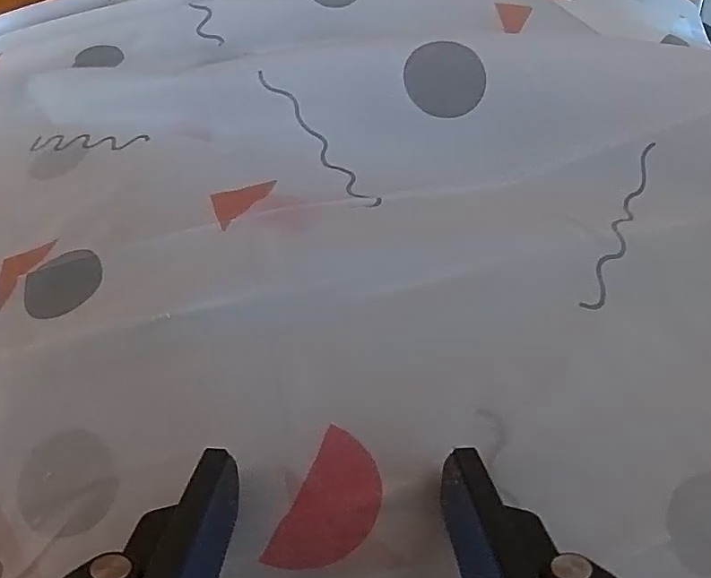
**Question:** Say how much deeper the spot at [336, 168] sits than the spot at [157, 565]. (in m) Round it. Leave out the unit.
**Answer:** 0.13

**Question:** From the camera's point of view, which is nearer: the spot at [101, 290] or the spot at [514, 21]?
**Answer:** spot at [101, 290]

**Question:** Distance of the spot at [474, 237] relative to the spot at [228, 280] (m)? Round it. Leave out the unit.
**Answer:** 0.08

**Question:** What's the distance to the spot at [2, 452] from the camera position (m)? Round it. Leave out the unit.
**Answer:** 0.12

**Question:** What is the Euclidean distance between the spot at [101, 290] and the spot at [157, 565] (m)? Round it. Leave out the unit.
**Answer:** 0.11

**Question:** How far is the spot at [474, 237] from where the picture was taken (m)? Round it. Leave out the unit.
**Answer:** 0.17

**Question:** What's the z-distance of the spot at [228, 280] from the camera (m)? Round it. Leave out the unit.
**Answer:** 0.16

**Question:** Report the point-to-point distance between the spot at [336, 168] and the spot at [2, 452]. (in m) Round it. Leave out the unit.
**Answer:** 0.15

